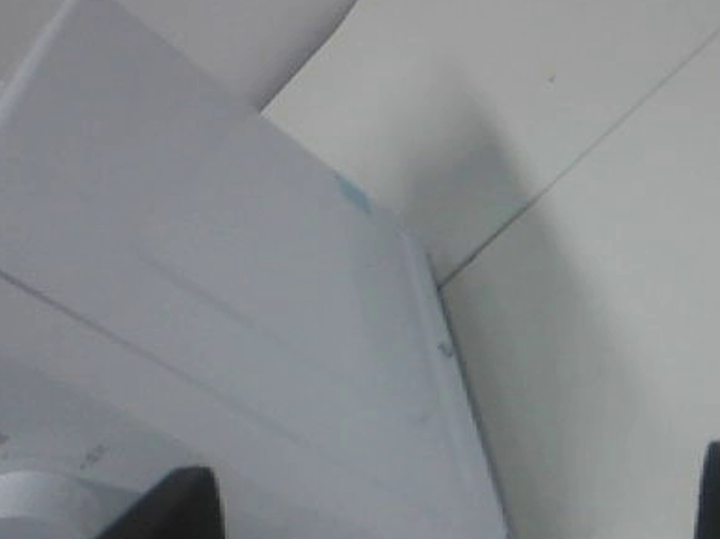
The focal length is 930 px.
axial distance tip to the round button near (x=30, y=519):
11.2 cm
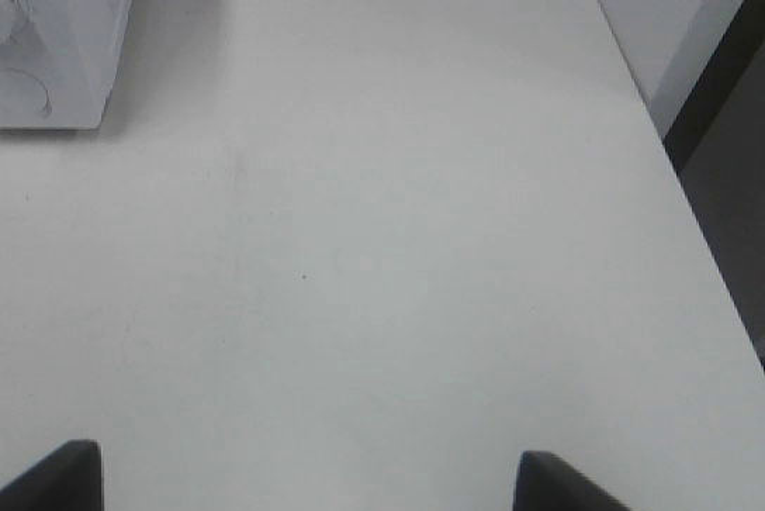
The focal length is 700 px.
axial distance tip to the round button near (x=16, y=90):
36.8 cm
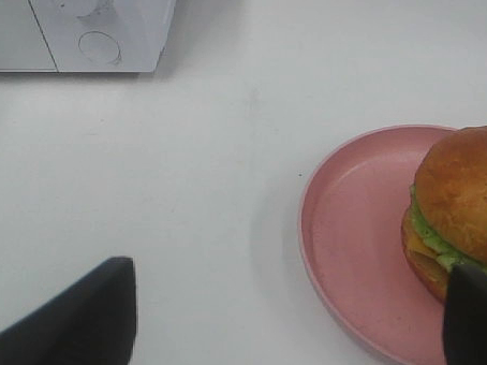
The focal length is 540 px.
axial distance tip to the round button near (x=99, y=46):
38.8 cm
